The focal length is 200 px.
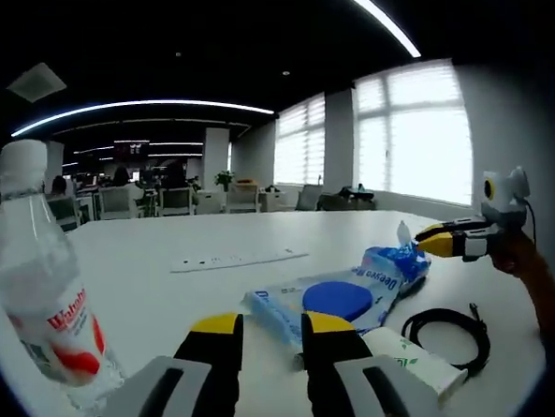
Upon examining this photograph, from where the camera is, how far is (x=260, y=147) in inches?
216.57

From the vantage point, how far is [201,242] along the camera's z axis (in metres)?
0.482

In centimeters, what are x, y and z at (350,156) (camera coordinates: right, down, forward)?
(109.9, -80.4, 278.7)

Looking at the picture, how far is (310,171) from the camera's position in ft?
12.157

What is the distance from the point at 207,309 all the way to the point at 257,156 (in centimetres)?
566.1

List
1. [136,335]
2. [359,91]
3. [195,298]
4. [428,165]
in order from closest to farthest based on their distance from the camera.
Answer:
[136,335]
[195,298]
[428,165]
[359,91]

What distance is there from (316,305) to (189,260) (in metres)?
0.265

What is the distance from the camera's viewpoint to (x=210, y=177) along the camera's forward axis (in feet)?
17.656

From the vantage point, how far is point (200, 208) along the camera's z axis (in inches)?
114.93

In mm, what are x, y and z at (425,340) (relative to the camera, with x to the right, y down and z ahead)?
(172, 148, 141)

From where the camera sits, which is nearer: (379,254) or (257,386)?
(257,386)

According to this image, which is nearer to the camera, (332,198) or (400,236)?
(400,236)

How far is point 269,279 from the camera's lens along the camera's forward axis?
1.020ft

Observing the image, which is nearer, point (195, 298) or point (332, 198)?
point (195, 298)

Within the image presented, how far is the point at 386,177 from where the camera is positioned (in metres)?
2.284

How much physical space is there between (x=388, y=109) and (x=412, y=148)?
668 mm

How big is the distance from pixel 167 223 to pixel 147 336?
0.616 m

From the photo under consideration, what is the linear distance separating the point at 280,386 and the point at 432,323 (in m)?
0.211

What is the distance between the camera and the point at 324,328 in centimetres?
8.2

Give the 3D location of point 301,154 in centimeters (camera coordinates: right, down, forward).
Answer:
(49.4, -111.3, 393.3)

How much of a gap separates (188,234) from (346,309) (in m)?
0.486

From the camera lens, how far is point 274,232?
63.1 centimetres

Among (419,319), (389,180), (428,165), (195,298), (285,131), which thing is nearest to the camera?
(419,319)
